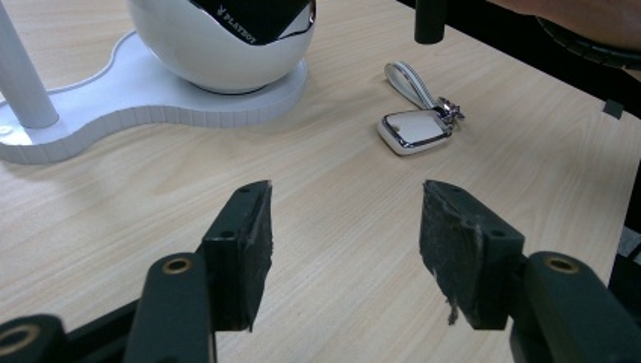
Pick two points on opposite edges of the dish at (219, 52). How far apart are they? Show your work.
Actual size ~ 11.3 cm
Edge pixels: (147, 46), (307, 46)
Size in the image = 307 - 147 = 160 px
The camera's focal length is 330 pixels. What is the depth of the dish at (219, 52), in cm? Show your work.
Depth = focal length * actual size / size in the image = 330 * 11.3 / 160 = 23.3 cm
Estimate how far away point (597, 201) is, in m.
0.28
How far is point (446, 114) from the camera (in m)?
0.31
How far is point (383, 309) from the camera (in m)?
0.18
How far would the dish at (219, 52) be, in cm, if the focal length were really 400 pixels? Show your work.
Depth = focal length * actual size / size in the image = 400 * 11.3 / 160 = 28.2 cm
